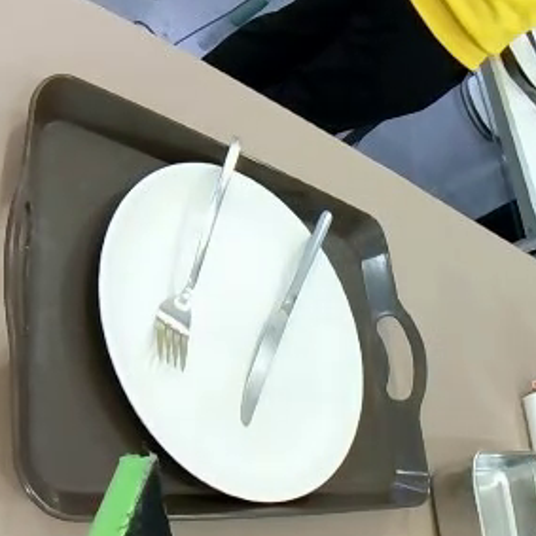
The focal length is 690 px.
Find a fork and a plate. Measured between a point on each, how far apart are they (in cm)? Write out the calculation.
Fork: pixel (171, 324), depth: about 44.9 cm
Plate: pixel (277, 459), depth: about 47.6 cm
Gap in the image plane: about 11.9 cm
Depth gap = 47.6 - 44.9 = 2.7 cm
Distance = sqrt(gap in the image plane^2 + depth gap^2) = sqrt(11.9^2 + 2.7^2) = 12.2 cm
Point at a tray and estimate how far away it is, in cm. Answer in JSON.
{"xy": [91, 144], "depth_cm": 45.7}
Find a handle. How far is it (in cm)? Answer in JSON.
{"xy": [235, 146], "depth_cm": 52.0}
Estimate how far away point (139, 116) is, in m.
0.471
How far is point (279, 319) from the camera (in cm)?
53.2
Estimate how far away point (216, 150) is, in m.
0.528
